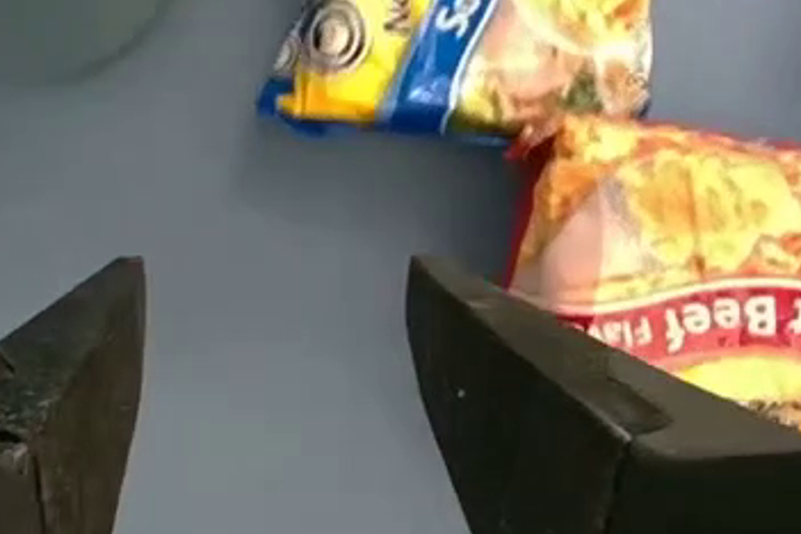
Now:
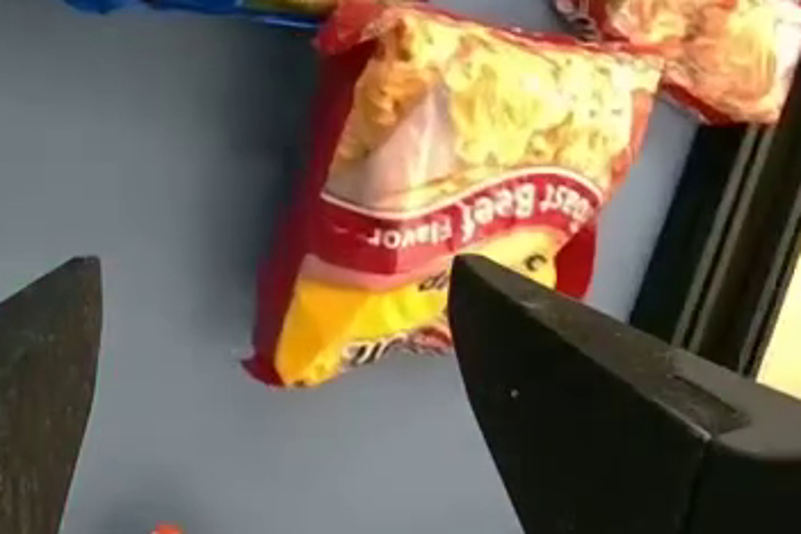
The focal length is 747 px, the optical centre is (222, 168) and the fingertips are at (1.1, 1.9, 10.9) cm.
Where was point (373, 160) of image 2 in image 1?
[547, 254]
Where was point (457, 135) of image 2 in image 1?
[643, 232]
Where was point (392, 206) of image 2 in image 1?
[571, 300]
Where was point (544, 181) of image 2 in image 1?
[790, 296]
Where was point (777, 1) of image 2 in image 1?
out of view
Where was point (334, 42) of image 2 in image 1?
[516, 150]
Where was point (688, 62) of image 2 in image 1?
out of view
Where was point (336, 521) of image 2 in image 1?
out of view
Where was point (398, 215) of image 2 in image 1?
[578, 309]
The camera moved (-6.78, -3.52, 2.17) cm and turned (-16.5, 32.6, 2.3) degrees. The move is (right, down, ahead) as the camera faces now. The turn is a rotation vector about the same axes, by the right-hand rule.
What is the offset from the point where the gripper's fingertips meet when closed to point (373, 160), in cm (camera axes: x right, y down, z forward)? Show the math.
Same point in image 1: (547, 254)
Lens distortion: small
With the camera's turn undone = (547, 254) rotated by (16.5, -32.6, -2.3) degrees = (99, 29)
Parallax in x = 99 - 373 = -274 px
Pixels from centre = 99 - 222 = -123 px
Depth = (focal length * move right - pixels from centre * move ahead) / parallax = (747 * (-6.78) - (-123) * 2.17) / (-274) = (-5064.66 - (-266.91)) / (-274) = -4797.75 / (-274) = 17.5 cm
Right of the camera = (x - centre x) * depth / focal length = (373 - 222) * 17.5 / 747 = 3.5 cm
Down from the camera = (y - centre y) * depth / focal length = (160 - 168) * 17.5 / 747 = -0.2 cm
From the fingertips = (right, down, depth) - fingertips = (3.5, -0.2, 17.5) - (1.1, 1.9, 10.9) = (2.4, -2.1, 6.6) cm
Between the fingers? no
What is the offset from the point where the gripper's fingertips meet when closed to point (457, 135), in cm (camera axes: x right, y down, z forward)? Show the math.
Same point in image 1: (643, 232)
Lens distortion: small
With the camera's turn undone = (643, 232) rotated by (16.5, -32.6, -2.3) degrees = (179, 8)
Parallax in x = 179 - 457 = -278 px
Pixels from centre = 179 - 222 = -43 px
Depth = (focal length * move right - pixels from centre * move ahead) / parallax = (747 * (-6.78) - (-43) * 2.17) / (-278) = (-5064.66 - (-93.31)) / (-278) = -4971.35 / (-278) = 17.9 cm
Right of the camera = (x - centre x) * depth / focal length = (457 - 222) * 17.9 / 747 = 5.6 cm
Down from the camera = (y - centre y) * depth / focal length = (135 - 168) * 17.9 / 747 = -0.8 cm
From the fingertips = (right, down, depth) - fingertips = (5.6, -0.8, 17.9) - (1.1, 1.9, 10.9) = (4.5, -2.7, 7.0) cm
Between the fingers? no
